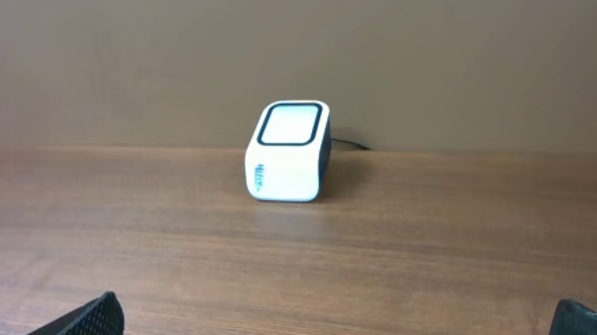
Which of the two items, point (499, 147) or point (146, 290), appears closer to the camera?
point (146, 290)

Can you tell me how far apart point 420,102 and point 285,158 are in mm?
212

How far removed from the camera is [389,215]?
478mm

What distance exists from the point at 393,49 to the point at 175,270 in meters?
0.373

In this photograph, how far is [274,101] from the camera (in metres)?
0.650

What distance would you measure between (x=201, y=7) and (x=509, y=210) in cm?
47.4

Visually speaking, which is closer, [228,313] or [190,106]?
[228,313]

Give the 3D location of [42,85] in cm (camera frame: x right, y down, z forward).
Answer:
(-41.5, -13.5, 75.3)

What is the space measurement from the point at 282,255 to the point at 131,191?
26.8 centimetres

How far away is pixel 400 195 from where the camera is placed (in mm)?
514

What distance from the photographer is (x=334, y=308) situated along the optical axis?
1.192 ft

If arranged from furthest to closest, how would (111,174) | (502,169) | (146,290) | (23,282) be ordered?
(111,174) > (502,169) > (23,282) > (146,290)

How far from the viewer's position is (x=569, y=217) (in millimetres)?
434

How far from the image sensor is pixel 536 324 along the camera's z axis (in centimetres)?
31.9

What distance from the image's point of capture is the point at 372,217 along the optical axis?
18.85 inches

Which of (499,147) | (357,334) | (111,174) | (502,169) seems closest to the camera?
(357,334)

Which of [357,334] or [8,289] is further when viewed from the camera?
[8,289]

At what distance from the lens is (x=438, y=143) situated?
0.609m

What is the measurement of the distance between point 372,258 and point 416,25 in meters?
0.306

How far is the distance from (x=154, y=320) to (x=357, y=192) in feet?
0.864

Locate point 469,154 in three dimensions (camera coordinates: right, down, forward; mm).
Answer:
(236, -18, 590)

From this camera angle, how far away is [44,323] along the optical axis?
0.394 metres

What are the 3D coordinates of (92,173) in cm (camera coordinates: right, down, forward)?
(-29.8, 0.9, 66.9)
